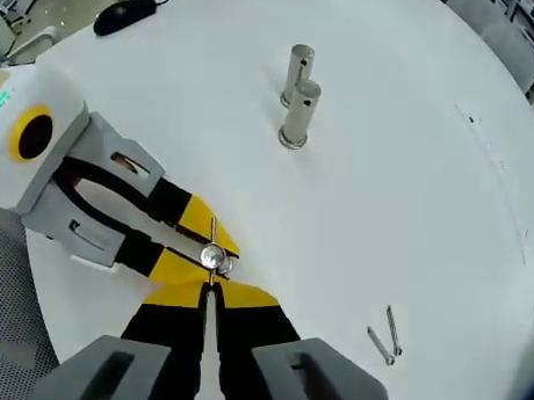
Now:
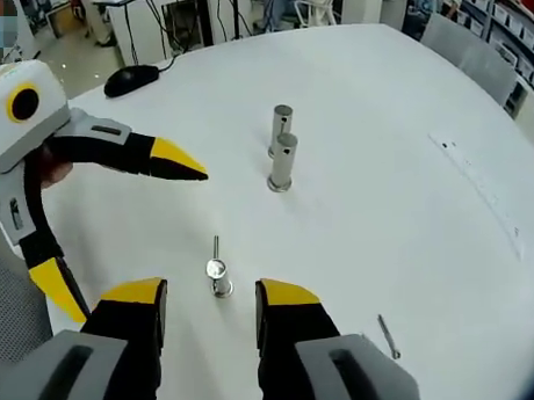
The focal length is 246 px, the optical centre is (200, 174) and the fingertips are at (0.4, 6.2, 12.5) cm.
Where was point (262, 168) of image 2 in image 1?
[274, 117]
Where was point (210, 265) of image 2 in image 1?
[206, 253]
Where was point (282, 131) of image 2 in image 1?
[300, 76]
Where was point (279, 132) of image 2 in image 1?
[296, 77]
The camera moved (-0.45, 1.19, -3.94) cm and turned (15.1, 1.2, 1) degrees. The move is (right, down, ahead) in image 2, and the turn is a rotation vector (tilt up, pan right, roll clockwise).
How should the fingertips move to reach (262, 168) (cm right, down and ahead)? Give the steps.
In image 1: (274, 117)
Lens distortion: too large to triangulate
Depth ~ 26.9 cm
Right of the camera ~ 7.0 cm
Down from the camera ~ -0.7 cm
Offset = (right, down, depth) - fingertips = (7.0, -0.7, 26.9) - (0.4, 6.2, 12.5) = (6.6, -6.9, 14.4) cm
Is that point where the fingertips would close? no
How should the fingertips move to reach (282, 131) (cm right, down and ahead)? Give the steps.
In image 1: (300, 76)
Lens distortion: too large to triangulate
Depth ~ 24.3 cm
Right of the camera ~ 8.6 cm
Down from the camera ~ -4.5 cm
Offset = (right, down, depth) - fingertips = (8.6, -4.5, 24.3) - (0.4, 6.2, 12.5) = (8.2, -10.7, 11.8) cm
Is that point where the fingertips would close? no
